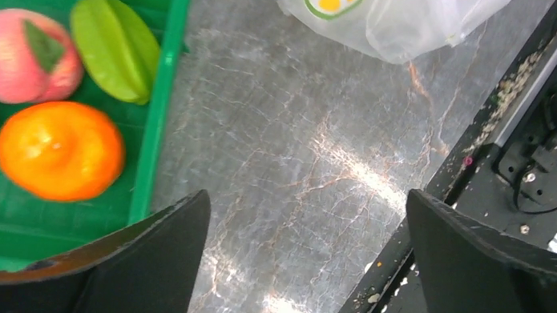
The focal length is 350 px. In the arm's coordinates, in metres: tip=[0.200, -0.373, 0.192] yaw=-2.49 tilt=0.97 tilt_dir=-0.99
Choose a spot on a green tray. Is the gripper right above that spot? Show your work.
Green tray: pixel (25, 228)
Spot straight below the gripper: (287, 191)
Offset right in the image ≈ -0.226 m
Offset up in the image ≈ -0.033 m
Image right, in the arm's axes = (cos(yaw), sin(yaw)) = (cos(-2.49), sin(-2.49)) = (-0.795, -0.606)
Image up, in the arm's axes = (-sin(yaw), cos(yaw)) = (0.606, -0.795)
Move = offset right × image right + offset up × image up = -0.226 × (-0.795, -0.606) + (-0.033) × (0.606, -0.795) = (0.160, 0.163) m
Goal = tip + move = (0.200, -0.373) + (0.160, 0.163) = (0.360, -0.210) m
Distance to move = √(0.160² + 0.163²) = 0.228 m
Lined up (within 0.02 m)? 0.228 ≥ 0.02, so no
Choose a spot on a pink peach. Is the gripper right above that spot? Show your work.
Pink peach: pixel (8, 76)
Spot straight below the gripper: (287, 191)
Offset right in the image ≈ -0.199 m
Offset up in the image ≈ 0.080 m
Image right, in the arm's axes = (cos(yaw), sin(yaw)) = (cos(-2.49), sin(-2.49)) = (-0.795, -0.606)
Image up, in the arm's axes = (-sin(yaw), cos(yaw)) = (0.606, -0.795)
Move = offset right × image right + offset up × image up = -0.199 × (-0.795, -0.606) + 0.080 × (0.606, -0.795) = (0.207, 0.057) m
Goal = tip + move = (0.200, -0.373) + (0.207, 0.057) = (0.407, -0.316) m
Distance to move = √(0.207² + 0.057²) = 0.215 m
Lined up (within 0.02 m)? 0.215 ≥ 0.02, so no
